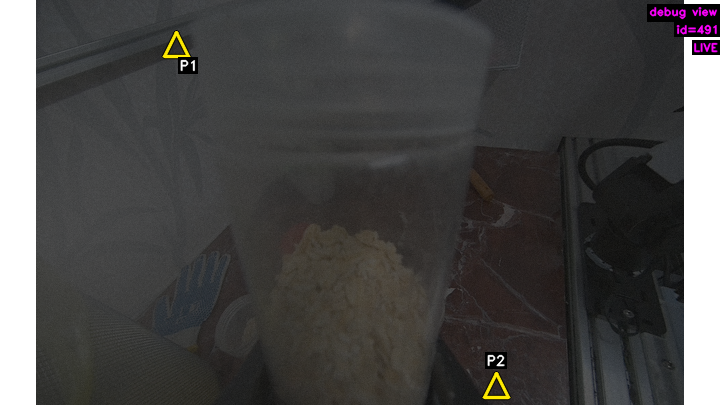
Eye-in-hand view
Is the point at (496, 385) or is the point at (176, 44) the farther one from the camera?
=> The point at (176, 44)
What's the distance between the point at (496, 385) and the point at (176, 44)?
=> About 793 mm
